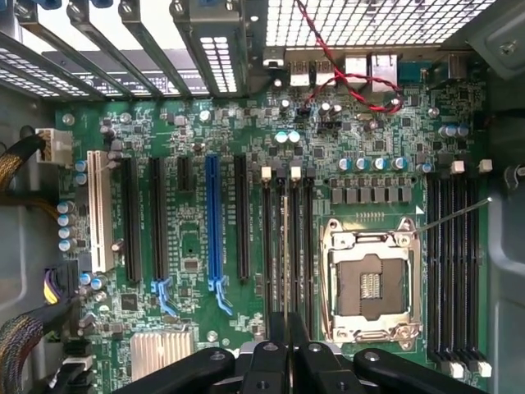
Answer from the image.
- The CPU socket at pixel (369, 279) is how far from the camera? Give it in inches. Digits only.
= 9.6
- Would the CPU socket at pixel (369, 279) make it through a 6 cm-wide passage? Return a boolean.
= false
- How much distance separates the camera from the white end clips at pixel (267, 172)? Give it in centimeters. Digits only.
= 22.3
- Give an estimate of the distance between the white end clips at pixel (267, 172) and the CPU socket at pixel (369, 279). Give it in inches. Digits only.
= 4.5
